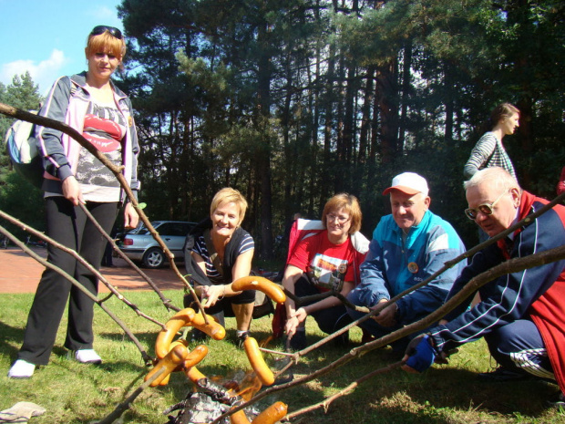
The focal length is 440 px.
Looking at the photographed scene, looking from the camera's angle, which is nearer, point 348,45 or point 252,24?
point 348,45

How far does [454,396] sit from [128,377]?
1.85m

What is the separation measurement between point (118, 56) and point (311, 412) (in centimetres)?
233

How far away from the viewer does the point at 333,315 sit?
11.2 ft

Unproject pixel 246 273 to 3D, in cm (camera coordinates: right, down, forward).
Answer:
(-25, 42, 302)

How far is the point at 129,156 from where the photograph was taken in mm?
2885

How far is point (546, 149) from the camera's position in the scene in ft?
25.9

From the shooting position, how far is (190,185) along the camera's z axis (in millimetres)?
21516

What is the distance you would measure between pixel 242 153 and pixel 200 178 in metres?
7.59

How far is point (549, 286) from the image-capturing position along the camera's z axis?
6.70 feet

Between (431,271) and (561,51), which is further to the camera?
(561,51)

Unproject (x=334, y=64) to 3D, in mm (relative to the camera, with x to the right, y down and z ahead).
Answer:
(1795, -5058, 15078)

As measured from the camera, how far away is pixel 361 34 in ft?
35.7

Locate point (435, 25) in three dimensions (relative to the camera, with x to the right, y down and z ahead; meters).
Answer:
(3.34, -4.09, 9.64)

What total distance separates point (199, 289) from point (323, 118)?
14.1m

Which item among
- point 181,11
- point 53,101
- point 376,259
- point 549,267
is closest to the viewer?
point 549,267

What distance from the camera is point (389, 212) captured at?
11.2 meters

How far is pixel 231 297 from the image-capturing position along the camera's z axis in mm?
3344

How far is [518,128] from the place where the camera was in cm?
821

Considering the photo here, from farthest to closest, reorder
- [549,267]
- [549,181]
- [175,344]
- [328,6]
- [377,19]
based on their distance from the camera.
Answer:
[328,6] > [377,19] > [549,181] > [549,267] > [175,344]

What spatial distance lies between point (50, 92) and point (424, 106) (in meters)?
11.5

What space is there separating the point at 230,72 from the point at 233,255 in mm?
11972
